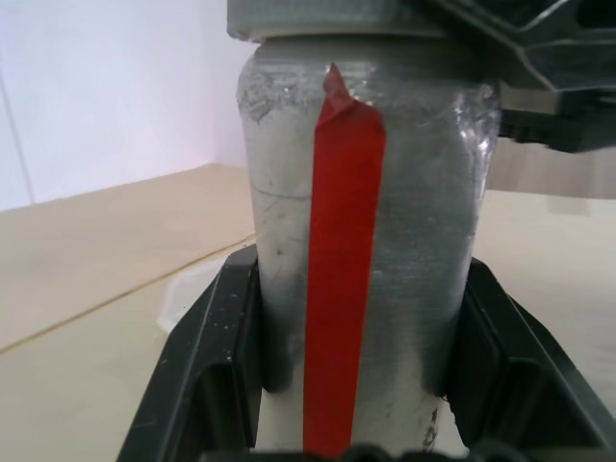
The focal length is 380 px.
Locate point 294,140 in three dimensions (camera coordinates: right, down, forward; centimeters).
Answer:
(-0.2, -1.4, 5.8)

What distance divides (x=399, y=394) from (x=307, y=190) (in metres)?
0.042

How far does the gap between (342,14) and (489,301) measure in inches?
2.11

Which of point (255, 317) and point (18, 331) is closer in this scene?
point (255, 317)

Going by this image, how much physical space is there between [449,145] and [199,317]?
0.163 feet

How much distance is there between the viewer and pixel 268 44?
6.1 cm

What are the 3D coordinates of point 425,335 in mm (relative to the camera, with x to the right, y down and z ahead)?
(20, 18, 66)

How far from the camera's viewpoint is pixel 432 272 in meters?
0.062

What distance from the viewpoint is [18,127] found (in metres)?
0.552

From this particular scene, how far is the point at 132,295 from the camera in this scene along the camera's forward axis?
313 mm

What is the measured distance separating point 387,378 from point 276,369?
2.1 cm

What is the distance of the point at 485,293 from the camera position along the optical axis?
7.1 cm

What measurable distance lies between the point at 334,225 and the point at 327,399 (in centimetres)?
3.4

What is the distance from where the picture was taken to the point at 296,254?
0.063 meters

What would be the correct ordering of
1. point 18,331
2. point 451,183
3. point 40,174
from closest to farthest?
1. point 451,183
2. point 18,331
3. point 40,174

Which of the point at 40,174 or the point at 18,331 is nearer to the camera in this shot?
the point at 18,331

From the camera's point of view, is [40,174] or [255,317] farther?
[40,174]

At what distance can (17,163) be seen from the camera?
0.558 m

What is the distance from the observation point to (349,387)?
2.69 inches

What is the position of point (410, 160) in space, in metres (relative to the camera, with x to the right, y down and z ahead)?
(0.015, -0.011, 0.056)

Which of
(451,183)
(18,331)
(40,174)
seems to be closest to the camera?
(451,183)

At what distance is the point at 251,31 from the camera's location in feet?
0.196

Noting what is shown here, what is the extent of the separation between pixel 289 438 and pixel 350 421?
0.016 meters
